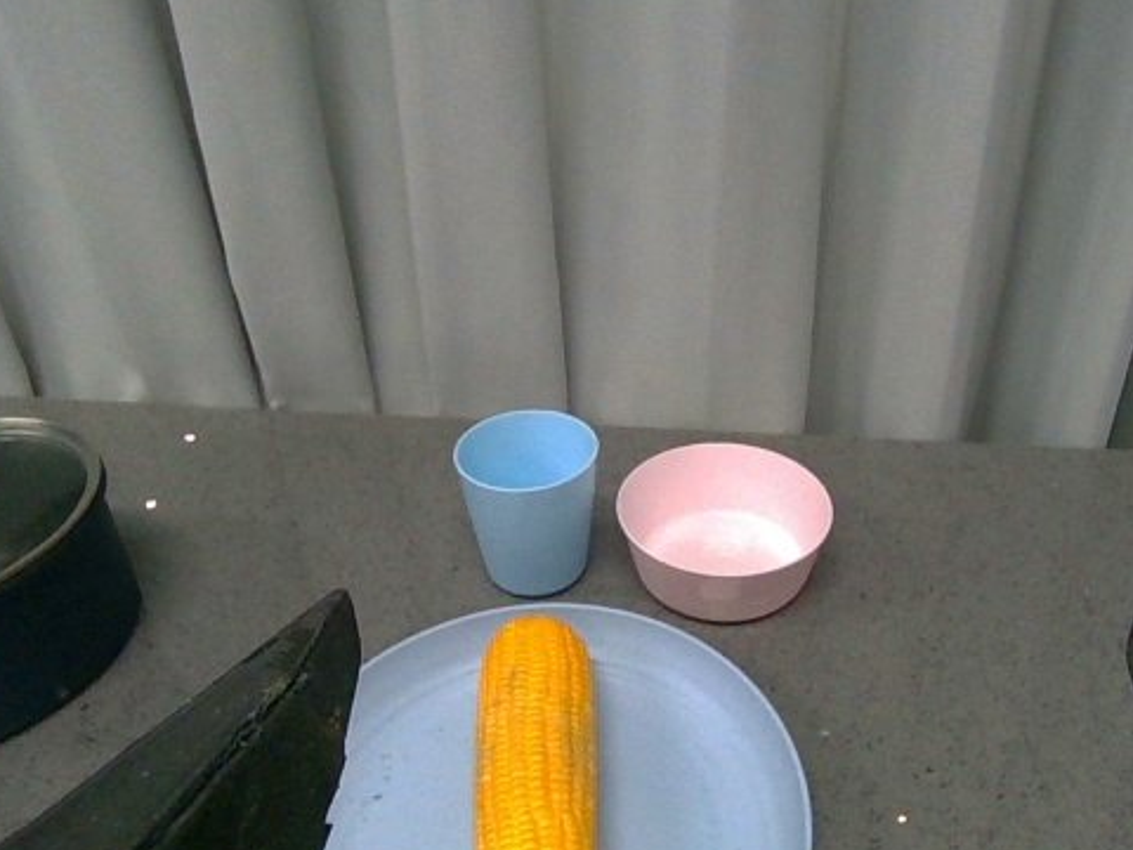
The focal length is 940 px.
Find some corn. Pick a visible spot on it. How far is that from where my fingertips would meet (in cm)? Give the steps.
Where the fingertips would meet: pixel (721, 614), depth ≈ 10.0 cm
Corn: pixel (534, 777), depth ≈ 36.8 cm
Forward = object depth − fingertip depth = 36.8 − 10.0 = 26.8 cm
Right of the fingertips ≈ -5.2 cm
Down from the fingertips ≈ 12.5 cm
Total distance = √(forward² + right² + down²) = √(26.8² + (-5.2)² + 12.5²) = 30.0 cm
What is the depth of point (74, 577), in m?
0.452
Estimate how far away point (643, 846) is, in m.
0.388
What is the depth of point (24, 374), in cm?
73.2
